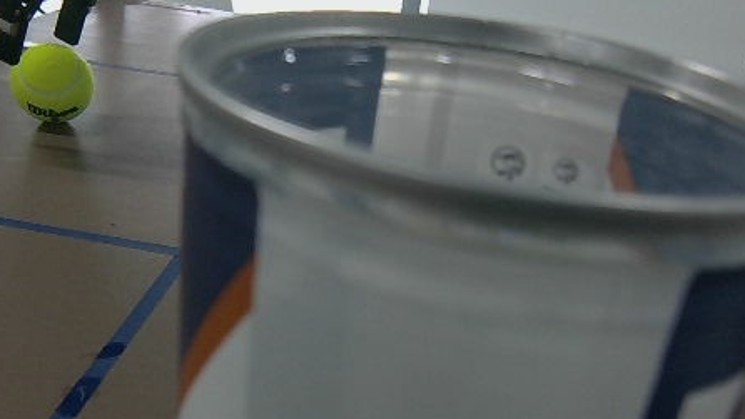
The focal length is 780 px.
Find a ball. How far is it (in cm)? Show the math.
Pixel: (50, 79)
Endpoints: (25, 110), (79, 55)
Size in the image = √((79 − 25)² + (110 − 55)²) = 77 px
Physical size ≈ 6.5 cm
Distance from the camera = focal length × physical size ÷ size in the image = 780 × 6.5 ÷ 77 = 65.8 cm
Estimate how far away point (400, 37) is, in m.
0.189
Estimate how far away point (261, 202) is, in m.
0.117
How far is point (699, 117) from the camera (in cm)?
12.9
